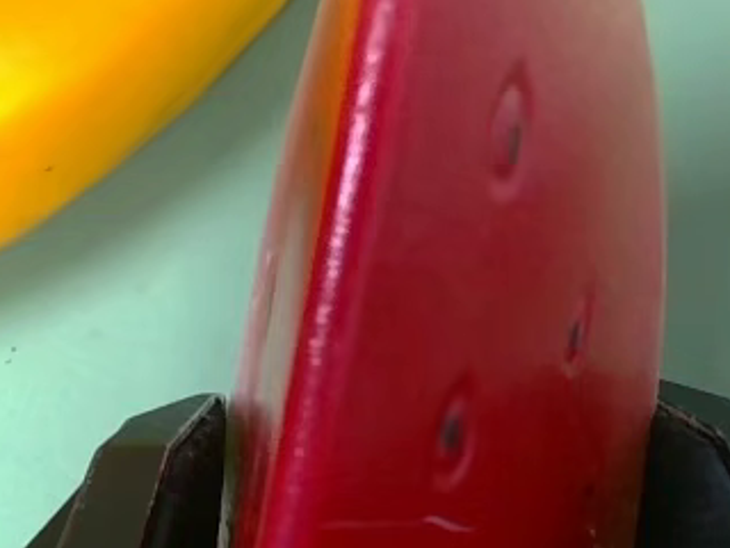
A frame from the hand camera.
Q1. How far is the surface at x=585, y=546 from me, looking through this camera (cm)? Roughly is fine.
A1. 8 cm

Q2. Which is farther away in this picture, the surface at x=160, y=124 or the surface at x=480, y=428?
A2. the surface at x=160, y=124

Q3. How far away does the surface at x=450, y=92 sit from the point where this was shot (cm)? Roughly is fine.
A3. 6 cm

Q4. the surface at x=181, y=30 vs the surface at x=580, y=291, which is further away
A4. the surface at x=181, y=30

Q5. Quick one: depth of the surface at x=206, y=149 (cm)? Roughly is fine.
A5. 13 cm

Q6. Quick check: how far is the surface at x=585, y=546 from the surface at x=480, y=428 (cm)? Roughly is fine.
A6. 2 cm

